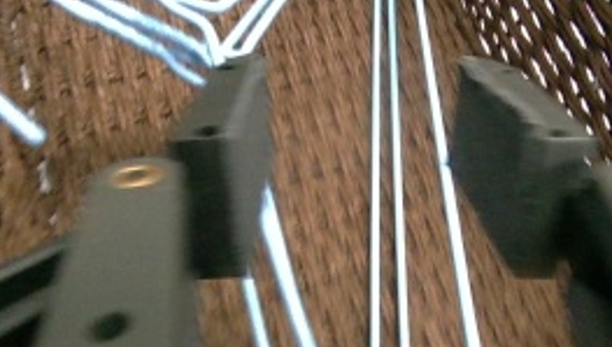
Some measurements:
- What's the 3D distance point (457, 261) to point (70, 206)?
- My estimate is 18.1 cm.
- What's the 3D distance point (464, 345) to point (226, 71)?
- My estimate is 18.4 cm.
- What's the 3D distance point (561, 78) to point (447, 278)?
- My estimate is 11.5 cm.
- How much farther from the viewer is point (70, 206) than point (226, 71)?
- The gap is 12.2 cm.
